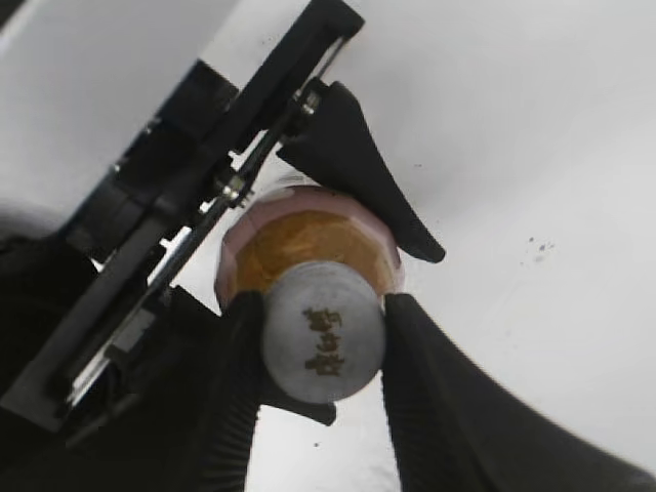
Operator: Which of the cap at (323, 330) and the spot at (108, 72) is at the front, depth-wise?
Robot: The spot at (108, 72) sits closer.
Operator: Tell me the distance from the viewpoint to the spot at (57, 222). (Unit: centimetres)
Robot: The spot at (57, 222) sits about 7.2cm away.
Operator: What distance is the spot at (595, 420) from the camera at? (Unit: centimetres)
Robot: Approximately 35.2cm.
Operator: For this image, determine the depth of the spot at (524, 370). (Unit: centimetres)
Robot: About 34.5cm from the camera.
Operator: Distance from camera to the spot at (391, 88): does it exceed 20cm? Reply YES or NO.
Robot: YES
